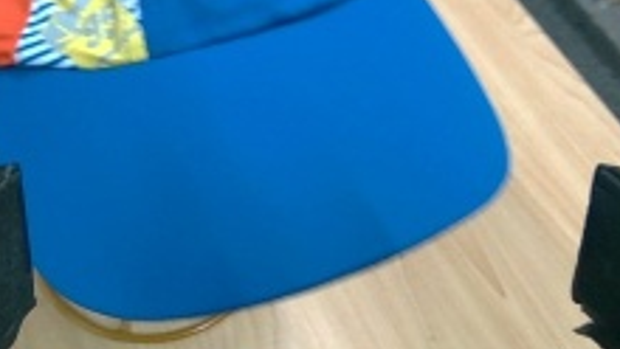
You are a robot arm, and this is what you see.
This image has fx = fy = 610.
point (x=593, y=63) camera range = 1.452 m.
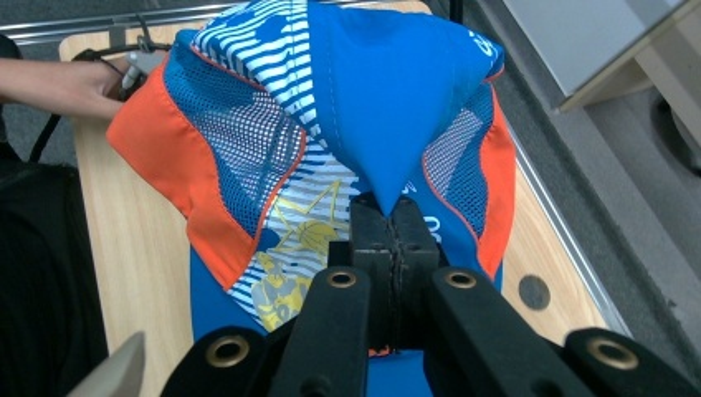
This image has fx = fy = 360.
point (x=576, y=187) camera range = 1.389 m.
